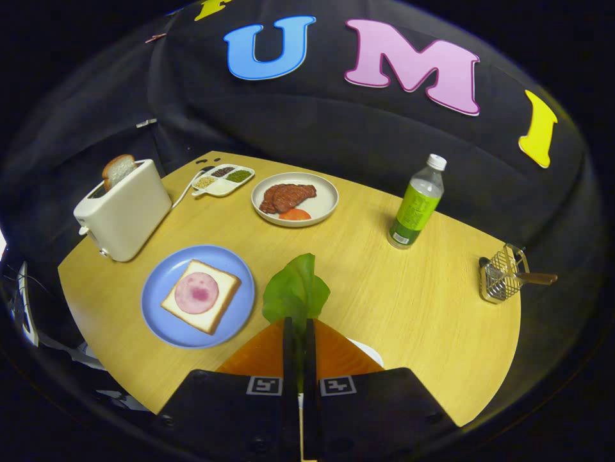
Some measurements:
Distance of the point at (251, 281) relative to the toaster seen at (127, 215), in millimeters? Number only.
293

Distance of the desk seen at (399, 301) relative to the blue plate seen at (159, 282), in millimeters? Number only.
404

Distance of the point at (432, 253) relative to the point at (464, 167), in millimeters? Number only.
304

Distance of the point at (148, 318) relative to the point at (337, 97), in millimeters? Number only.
678

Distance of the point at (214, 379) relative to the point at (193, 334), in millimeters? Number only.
236

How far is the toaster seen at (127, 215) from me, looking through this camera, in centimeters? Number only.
29.4

